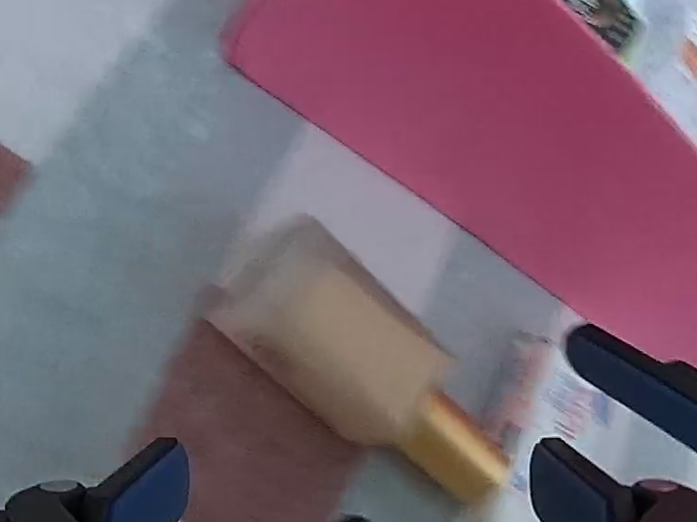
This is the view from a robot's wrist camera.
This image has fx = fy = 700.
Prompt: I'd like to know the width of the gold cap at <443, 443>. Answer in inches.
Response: approx. 0.9 inches

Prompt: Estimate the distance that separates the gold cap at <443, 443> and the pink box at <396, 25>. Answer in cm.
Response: approx. 12.5 centimeters

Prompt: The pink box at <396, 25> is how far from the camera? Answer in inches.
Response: approx. 7.0 inches

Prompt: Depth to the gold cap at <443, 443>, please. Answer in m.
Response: approx. 0.213 meters

